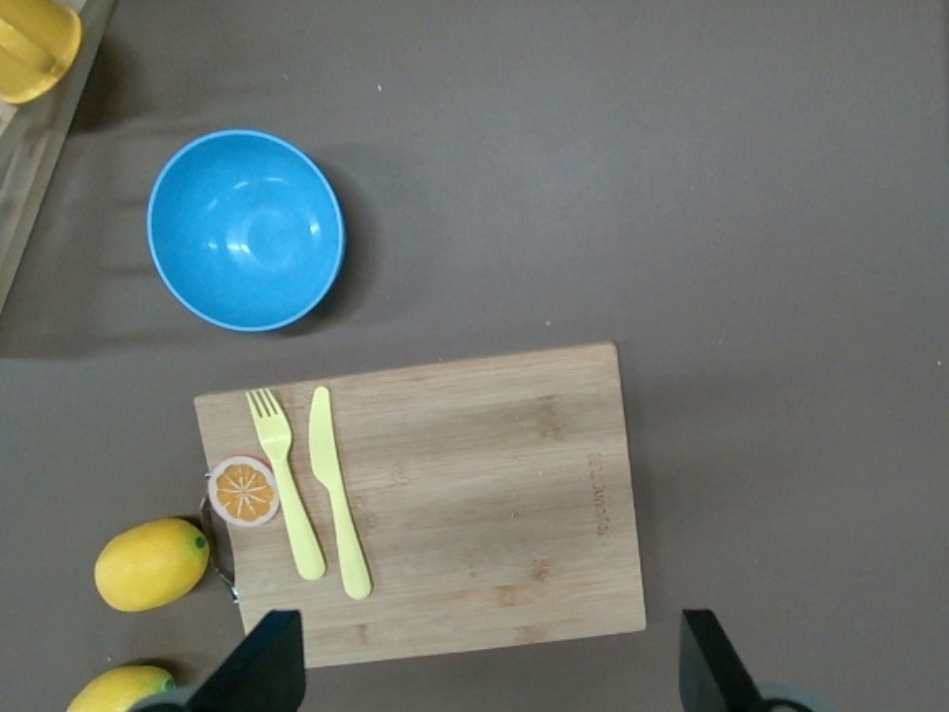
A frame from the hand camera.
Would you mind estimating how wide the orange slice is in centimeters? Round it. 5cm.
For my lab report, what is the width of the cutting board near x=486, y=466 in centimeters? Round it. 32cm.
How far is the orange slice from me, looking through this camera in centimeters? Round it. 50cm.
